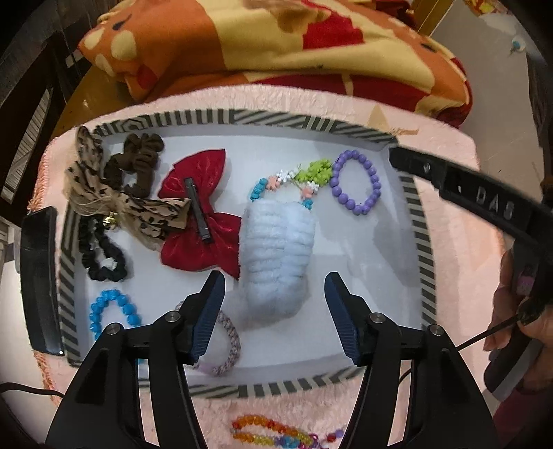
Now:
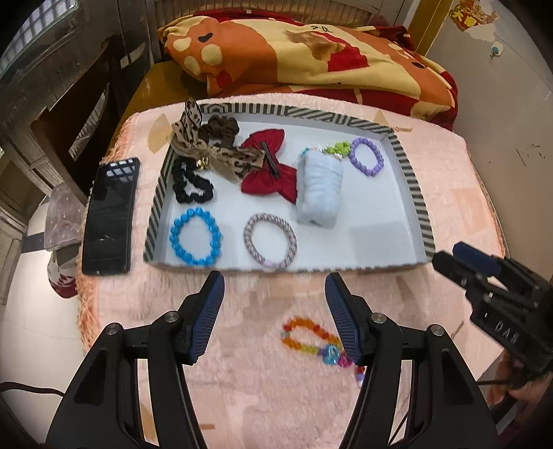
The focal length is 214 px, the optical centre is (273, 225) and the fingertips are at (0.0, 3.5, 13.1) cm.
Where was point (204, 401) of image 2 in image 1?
out of view
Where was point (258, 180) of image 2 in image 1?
[183, 246]
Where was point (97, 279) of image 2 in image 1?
[45, 355]
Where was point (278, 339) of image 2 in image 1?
[229, 434]
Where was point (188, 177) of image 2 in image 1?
[99, 241]
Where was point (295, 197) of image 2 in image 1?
[237, 274]
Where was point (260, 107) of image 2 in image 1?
[191, 116]
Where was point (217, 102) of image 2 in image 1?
[131, 116]
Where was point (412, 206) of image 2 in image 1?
[415, 260]
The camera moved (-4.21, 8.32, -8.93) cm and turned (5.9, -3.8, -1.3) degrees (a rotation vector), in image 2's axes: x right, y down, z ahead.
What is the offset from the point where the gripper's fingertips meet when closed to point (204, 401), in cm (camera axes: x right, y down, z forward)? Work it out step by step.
Match in image 1: out of view, so can't triangulate
Depth: about 15.3 cm
Right of the camera: about -7.1 cm
Down from the camera: about 17.9 cm
From the fingertips = (right, down, depth) - fingertips = (-7.1, 17.9, 15.3) - (0.0, 3.5, 13.1) = (-7.1, 14.4, 2.2) cm
If I closed now, would that point be between the fingertips? no
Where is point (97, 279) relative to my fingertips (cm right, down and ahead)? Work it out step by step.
Match in image 1: (45, 355)
Lens distortion: too large to triangulate
Depth: about 18.0 cm
Right of the camera: about -20.6 cm
Down from the camera: about 6.3 cm
From the fingertips = (right, down, depth) - fingertips = (-20.6, 6.3, 18.0) - (0.0, 3.5, 13.1) = (-20.6, 2.8, 4.9) cm
If I closed now, would that point be between the fingertips? no
